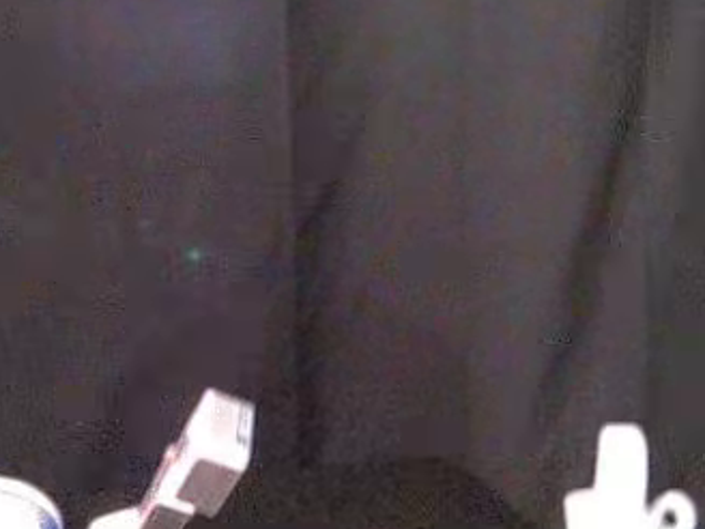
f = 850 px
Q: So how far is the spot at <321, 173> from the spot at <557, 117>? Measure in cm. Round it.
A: Roughly 24 centimeters in a straight line.
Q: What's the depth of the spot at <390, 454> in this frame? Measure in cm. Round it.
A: 94 centimeters.
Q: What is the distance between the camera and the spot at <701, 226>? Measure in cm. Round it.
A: It's roughly 92 centimeters from the lens.
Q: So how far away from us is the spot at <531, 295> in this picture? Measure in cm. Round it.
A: Its depth is about 92 centimeters.
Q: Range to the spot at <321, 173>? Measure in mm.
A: Roughly 836 millimeters from the viewpoint.
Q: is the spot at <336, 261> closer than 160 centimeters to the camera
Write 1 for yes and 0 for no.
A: 1
